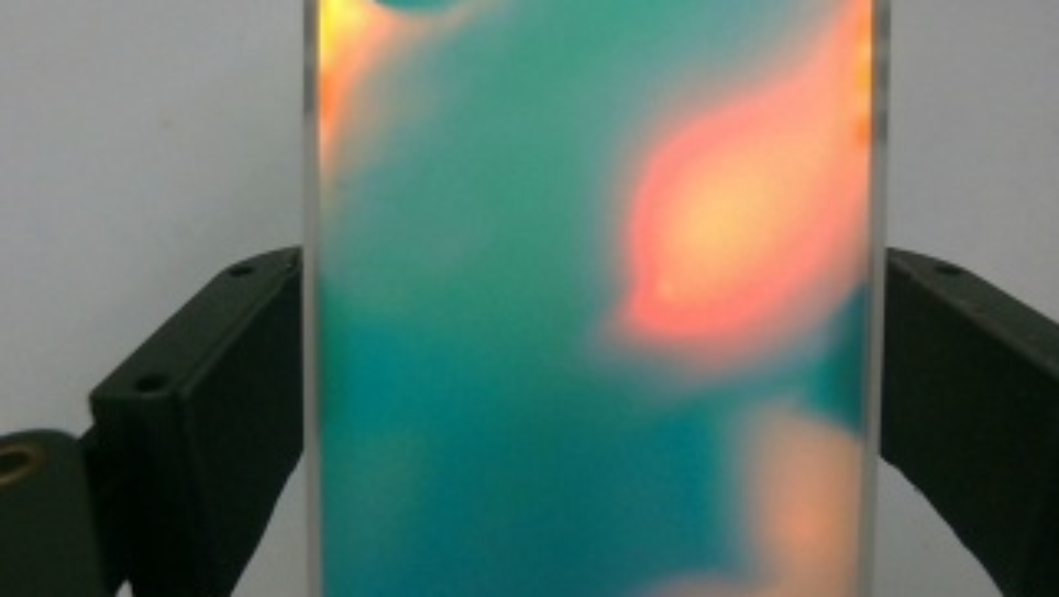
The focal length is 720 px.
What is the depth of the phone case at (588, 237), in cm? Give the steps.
Actual span ~ 6.2 cm
Opposite edges: (308, 237), (875, 237)
Apparent span = 875 - 308 = 567 px
Depth = focal length * actual span / apparent span = 720 * 6.2 / 567 = 7.9 cm
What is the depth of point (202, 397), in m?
0.066
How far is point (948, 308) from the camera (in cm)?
7.7
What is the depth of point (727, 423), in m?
0.077
